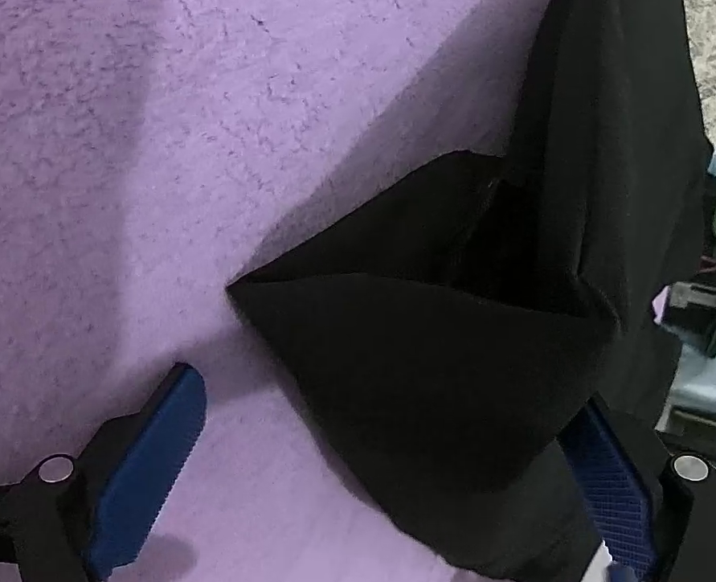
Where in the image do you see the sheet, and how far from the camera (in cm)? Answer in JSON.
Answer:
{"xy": [60, 44], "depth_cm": 7.4}

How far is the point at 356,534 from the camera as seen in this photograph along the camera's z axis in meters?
0.20

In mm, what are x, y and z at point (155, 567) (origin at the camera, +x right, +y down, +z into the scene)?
(-59, 82, 120)

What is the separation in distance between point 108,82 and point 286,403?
10.4cm

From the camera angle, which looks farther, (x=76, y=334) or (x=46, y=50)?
(x=76, y=334)

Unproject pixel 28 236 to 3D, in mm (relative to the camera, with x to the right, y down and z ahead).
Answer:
(-64, -9, 81)

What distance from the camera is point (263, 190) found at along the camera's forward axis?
4.85 inches

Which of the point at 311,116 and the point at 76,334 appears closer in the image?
the point at 76,334

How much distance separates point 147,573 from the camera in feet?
0.39

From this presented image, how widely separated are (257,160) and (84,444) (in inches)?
3.22

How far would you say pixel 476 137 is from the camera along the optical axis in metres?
0.20

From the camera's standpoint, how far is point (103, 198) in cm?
9.1

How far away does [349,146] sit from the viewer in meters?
0.14

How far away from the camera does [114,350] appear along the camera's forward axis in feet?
0.33

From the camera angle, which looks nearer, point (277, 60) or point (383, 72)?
point (277, 60)

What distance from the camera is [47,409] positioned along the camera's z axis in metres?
0.09

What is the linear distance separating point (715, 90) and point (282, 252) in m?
0.41

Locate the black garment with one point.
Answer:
(430, 366)
